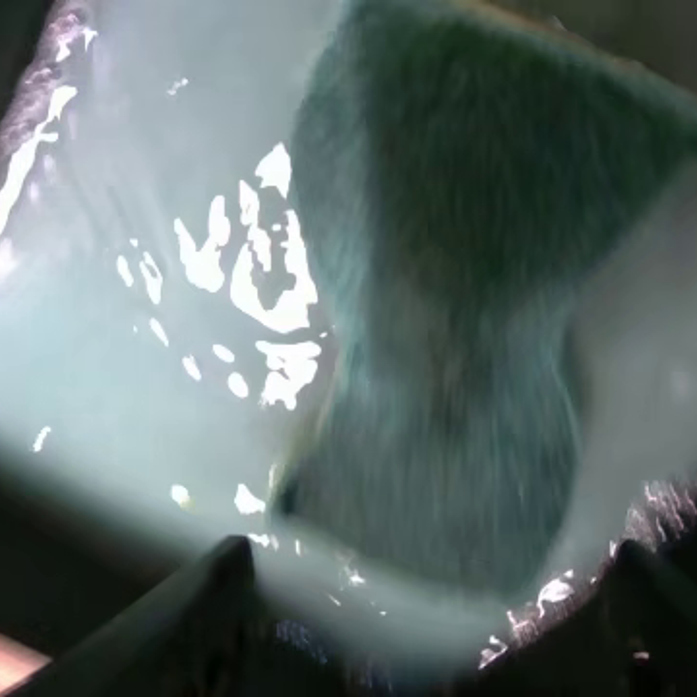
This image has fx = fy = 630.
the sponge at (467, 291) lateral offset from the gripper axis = 0.8 cm right.
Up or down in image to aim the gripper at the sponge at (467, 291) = Up.
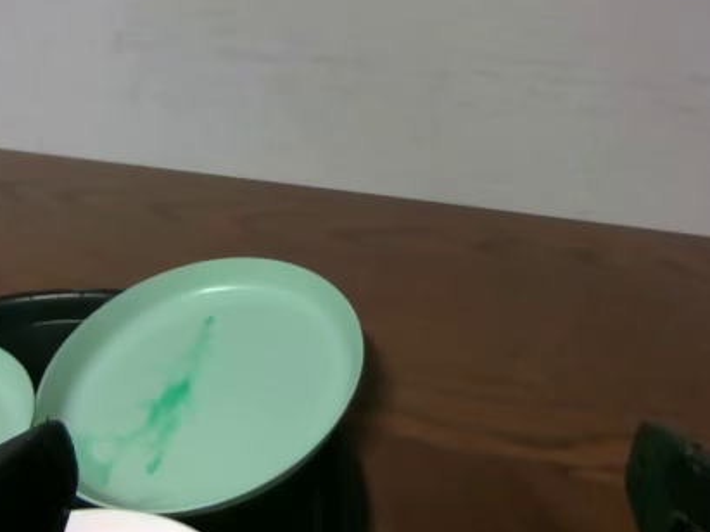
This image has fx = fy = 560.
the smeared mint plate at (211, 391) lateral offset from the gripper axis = 7.5 cm left.
